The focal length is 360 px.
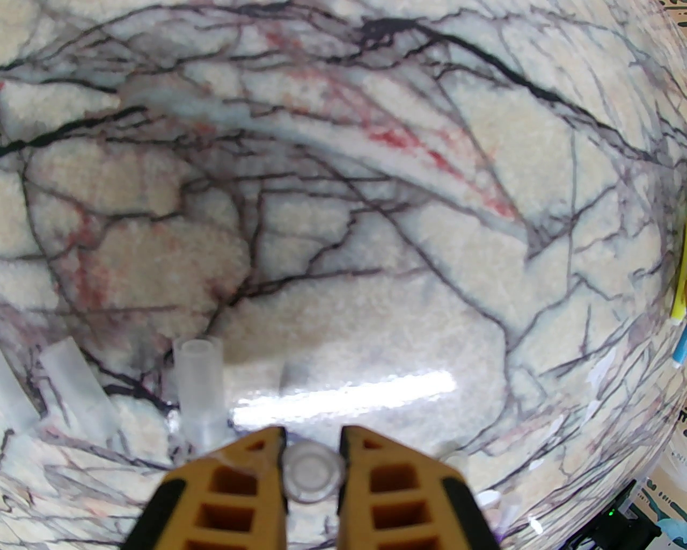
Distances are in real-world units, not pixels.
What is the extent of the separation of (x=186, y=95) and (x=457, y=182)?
0.304 ft

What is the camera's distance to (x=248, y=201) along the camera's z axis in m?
0.10

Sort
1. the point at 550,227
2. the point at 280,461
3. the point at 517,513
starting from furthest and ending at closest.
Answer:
the point at 517,513 > the point at 550,227 > the point at 280,461

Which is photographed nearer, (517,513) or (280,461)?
(280,461)

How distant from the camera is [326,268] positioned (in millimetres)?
112

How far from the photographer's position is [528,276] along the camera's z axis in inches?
5.07

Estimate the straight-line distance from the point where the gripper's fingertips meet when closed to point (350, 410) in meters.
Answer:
0.04

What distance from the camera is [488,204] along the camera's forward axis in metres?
0.12

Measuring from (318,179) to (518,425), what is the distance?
16.0 centimetres

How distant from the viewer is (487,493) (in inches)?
6.26

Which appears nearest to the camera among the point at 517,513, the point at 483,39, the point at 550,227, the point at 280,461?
the point at 280,461

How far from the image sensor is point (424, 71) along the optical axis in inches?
4.11

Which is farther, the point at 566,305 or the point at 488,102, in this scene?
the point at 566,305

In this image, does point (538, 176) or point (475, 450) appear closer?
point (538, 176)

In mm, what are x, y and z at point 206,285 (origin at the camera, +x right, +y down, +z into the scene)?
(-32, 6, 106)

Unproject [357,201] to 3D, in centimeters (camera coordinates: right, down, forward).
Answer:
(1.4, -1.9, 10.9)

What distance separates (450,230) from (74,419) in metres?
0.16

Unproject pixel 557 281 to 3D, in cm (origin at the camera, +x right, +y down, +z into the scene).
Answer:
(11.2, 0.8, 13.3)

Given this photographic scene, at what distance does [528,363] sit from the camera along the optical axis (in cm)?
13.9

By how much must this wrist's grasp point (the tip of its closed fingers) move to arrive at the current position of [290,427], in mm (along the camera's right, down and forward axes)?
(-3, 14, 29)

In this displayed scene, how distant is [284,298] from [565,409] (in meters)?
0.18

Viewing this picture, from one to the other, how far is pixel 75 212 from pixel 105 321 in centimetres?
3.7

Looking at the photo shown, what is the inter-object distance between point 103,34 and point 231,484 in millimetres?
137

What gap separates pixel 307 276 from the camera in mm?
111

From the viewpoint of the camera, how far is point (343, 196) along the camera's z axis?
108mm

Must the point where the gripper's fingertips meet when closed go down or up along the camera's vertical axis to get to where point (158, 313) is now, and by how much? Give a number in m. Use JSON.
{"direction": "up", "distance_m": 0.030}

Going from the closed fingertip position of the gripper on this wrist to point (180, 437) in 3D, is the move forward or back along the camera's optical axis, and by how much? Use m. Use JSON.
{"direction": "forward", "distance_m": 0.023}
